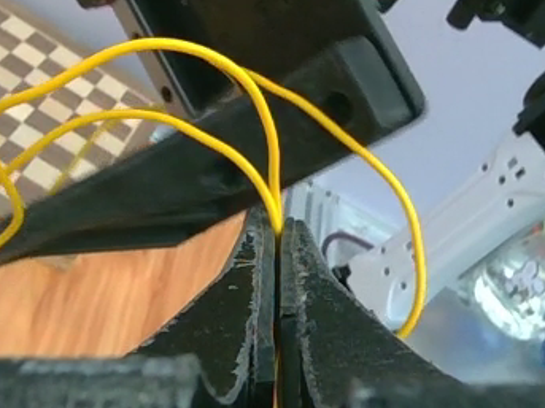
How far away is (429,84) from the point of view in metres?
0.817

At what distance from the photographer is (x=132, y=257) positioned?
0.681m

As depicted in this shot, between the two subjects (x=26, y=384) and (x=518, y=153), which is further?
(x=518, y=153)

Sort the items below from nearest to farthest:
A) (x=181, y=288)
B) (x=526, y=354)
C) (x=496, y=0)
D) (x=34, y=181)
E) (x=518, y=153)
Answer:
(x=496, y=0) < (x=518, y=153) < (x=34, y=181) < (x=181, y=288) < (x=526, y=354)

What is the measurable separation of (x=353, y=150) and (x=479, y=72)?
2.308 ft

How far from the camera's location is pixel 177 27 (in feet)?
0.702

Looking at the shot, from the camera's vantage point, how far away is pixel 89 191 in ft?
0.539

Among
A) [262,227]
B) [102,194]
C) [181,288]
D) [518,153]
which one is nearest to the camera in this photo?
[262,227]

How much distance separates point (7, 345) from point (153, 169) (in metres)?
0.450

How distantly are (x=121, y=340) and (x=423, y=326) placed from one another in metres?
0.409

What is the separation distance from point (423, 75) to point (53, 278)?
0.474 m

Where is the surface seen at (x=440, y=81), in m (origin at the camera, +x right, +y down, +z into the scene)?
(0.203, -0.147, 0.813)

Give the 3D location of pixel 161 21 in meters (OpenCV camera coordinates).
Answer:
(-0.035, -0.058, 0.216)

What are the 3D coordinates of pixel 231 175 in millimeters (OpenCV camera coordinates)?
(-10, -7, 163)

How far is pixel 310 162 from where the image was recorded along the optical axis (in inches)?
6.08

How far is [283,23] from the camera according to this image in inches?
6.50

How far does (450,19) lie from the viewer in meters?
0.271

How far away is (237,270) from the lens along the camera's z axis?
0.109 metres

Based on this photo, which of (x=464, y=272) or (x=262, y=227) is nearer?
(x=262, y=227)

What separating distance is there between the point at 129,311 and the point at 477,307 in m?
0.522

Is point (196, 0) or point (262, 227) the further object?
point (196, 0)

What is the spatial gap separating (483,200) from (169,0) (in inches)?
14.53

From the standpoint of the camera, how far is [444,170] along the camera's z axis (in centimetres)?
89.5
